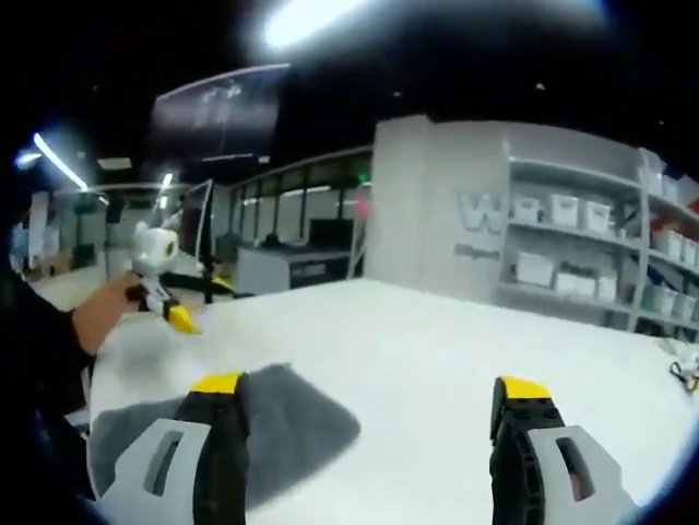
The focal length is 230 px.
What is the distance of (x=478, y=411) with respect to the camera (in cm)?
28.1

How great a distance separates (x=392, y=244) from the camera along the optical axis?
291.3cm

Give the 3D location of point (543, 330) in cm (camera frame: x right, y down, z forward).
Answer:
(60.5, 19.8, 59.7)

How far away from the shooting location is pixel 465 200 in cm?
253.2

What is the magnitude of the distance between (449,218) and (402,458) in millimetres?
2804

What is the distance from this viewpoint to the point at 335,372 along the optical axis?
387 mm

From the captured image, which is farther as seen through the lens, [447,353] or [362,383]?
[447,353]

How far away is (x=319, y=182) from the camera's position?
170.00 inches

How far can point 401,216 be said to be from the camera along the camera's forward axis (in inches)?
110.44

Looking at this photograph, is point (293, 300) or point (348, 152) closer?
point (293, 300)

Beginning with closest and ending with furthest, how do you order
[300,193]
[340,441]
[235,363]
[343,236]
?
[340,441], [235,363], [343,236], [300,193]

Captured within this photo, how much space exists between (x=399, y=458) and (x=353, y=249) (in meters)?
2.94

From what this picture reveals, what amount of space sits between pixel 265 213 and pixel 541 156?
18.382ft

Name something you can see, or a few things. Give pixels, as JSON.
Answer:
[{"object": "monitor", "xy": [202, 235]}]

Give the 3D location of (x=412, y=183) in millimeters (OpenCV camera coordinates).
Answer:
(588, -1101, 2678)

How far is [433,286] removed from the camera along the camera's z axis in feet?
9.41

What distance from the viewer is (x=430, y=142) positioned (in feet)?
8.52

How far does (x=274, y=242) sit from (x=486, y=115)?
10.729 feet
